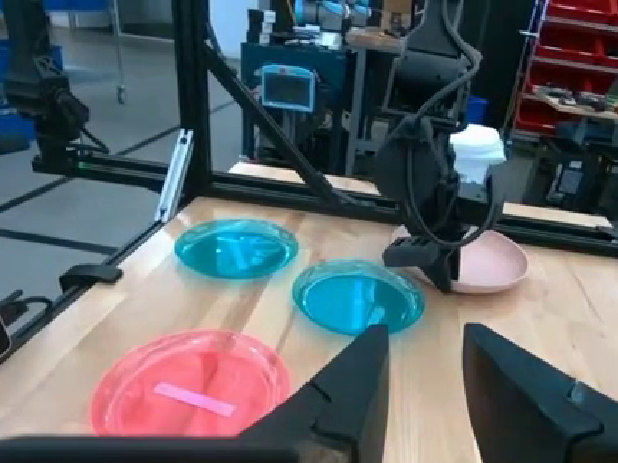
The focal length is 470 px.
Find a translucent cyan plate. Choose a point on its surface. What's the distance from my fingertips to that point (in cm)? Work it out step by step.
Where the fingertips would meet: at (424, 341), depth: about 10.9 cm
Translucent cyan plate: at (230, 249), depth: about 60.9 cm
Forward = object depth - fingertip depth = 60.9 - 10.9 = 50.0 cm
Right of the fingertips: about -20.6 cm
Down from the fingertips: about -3.5 cm
Straight-line distance = sqrt(forward^2 + right^2 + down^2) = sqrt(50.0^2 + (-20.6)^2 + (-3.5)^2) = 54.2 cm
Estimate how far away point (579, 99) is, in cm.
290.9
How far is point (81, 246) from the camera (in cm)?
205.3
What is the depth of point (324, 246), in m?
0.66
